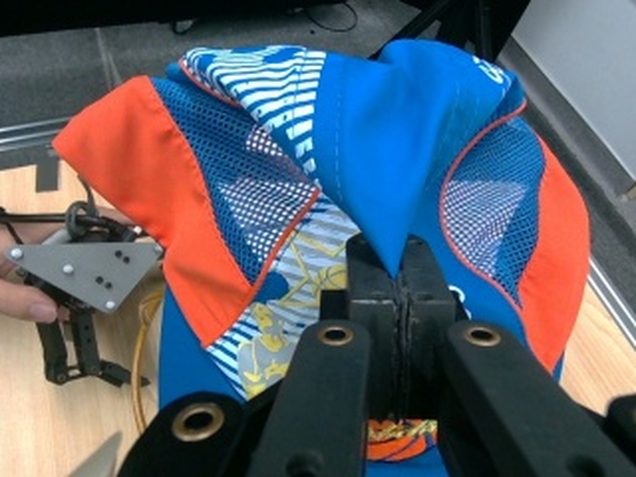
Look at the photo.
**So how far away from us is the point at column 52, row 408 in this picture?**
36.6 centimetres

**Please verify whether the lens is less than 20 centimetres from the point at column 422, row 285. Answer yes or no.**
yes

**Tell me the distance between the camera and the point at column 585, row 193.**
135.2 centimetres

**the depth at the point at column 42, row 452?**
35.1 centimetres

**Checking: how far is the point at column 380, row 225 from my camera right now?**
9.4 centimetres

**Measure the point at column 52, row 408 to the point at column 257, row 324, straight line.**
33.0 centimetres

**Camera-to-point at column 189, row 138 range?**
12.9 centimetres

